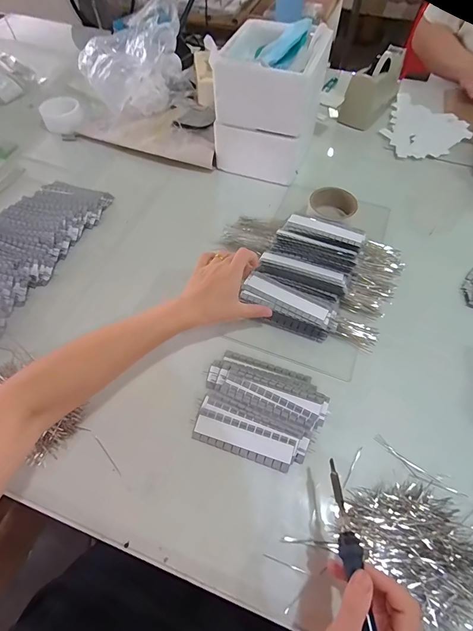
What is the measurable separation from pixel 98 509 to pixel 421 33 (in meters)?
1.431

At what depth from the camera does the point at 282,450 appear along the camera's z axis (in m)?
0.427

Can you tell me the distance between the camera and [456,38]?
0.945 meters

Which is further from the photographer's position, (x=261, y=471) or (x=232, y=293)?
(x=232, y=293)

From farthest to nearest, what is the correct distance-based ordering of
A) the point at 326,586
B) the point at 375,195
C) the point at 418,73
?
1. the point at 418,73
2. the point at 375,195
3. the point at 326,586

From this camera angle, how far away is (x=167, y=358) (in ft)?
1.645

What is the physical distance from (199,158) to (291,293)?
0.404 meters

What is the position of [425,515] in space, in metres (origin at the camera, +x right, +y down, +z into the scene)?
(0.215, 0.227, 0.390)

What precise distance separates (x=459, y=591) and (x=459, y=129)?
0.906 metres

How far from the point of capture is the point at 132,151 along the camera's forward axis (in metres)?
0.749

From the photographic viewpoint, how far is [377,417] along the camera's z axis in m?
0.457

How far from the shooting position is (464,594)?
0.360 meters

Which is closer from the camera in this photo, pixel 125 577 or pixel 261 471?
pixel 261 471

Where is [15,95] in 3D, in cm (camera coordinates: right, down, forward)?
(-58.5, -58.2, 90.8)

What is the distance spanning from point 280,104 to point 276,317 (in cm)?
38.5

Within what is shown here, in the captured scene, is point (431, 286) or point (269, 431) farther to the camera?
point (431, 286)

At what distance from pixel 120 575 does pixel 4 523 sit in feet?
1.945

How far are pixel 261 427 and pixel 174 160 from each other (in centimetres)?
58.9

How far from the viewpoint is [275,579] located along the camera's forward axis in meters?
0.365

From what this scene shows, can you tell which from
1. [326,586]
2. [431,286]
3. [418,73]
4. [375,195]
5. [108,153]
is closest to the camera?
[326,586]

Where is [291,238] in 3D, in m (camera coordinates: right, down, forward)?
(0.088, -0.123, 0.548)

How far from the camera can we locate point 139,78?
0.761 metres

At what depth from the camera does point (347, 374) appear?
49.0cm
